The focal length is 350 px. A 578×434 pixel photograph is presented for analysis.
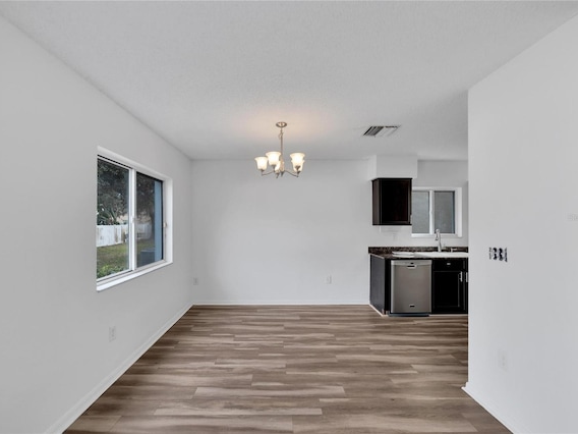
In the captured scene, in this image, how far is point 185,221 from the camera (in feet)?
18.1

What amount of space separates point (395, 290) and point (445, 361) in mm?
1658

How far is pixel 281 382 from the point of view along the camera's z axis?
117 inches

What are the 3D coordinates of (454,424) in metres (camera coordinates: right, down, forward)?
(1.13, 1.41, 2.42)

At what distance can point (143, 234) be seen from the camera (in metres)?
4.16

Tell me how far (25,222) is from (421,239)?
5572 mm

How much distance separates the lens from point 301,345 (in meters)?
3.88

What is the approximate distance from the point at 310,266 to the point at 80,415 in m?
3.95

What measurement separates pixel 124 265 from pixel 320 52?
2.85 meters

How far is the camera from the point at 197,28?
1.88 meters

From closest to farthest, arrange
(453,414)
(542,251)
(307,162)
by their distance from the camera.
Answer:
(542,251)
(453,414)
(307,162)

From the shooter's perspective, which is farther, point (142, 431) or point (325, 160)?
point (325, 160)

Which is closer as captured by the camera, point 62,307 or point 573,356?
point 573,356

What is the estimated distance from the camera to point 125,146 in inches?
128

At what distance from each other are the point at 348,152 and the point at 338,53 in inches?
125

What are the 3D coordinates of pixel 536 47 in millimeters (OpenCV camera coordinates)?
(1470, -1006, 2117)

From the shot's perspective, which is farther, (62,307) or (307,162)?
(307,162)

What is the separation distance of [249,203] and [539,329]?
442 centimetres

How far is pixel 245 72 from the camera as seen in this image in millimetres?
2447

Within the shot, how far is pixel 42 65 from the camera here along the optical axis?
207cm

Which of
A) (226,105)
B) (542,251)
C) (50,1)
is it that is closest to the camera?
(50,1)

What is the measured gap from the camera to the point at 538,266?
2105 millimetres

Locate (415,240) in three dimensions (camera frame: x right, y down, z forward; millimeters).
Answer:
(2153, 407, 6008)
